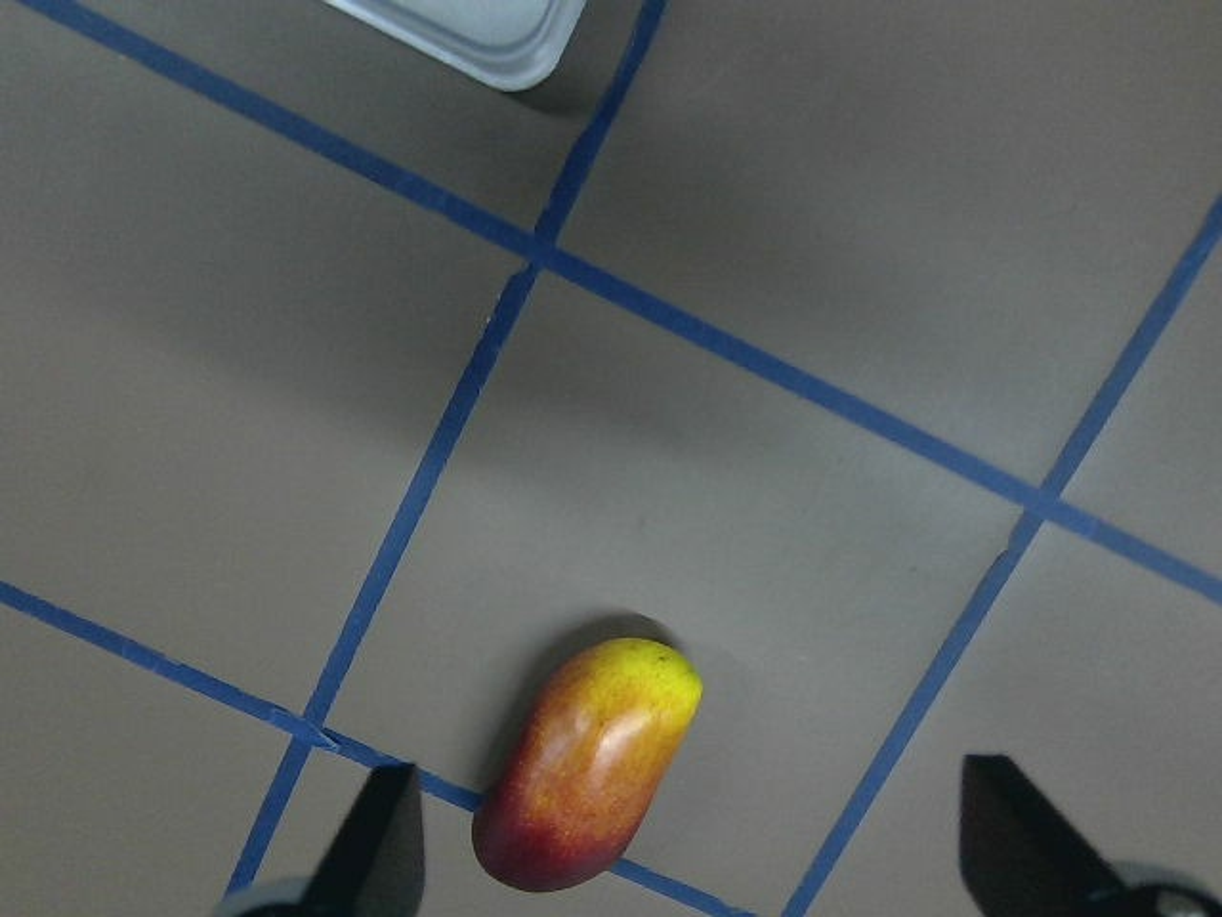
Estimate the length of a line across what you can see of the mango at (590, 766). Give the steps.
Physical size ≈ 5.8 cm
Edge pixels: (523, 731), (651, 799)
Size in the image = sqrt((651 - 523)^2 + (799 - 731)^2) = 145 px
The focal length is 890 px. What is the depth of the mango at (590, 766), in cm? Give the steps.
Distance = focal length * physical size / size in the image = 890 * 5.8 / 145 = 35.6 cm
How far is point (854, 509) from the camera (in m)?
0.375
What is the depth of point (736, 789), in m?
0.401
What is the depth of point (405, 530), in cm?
37.8
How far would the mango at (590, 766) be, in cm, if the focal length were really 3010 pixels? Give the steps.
Distance = focal length * physical size / size in the image = 3010 * 5.8 / 145 = 120.4 cm
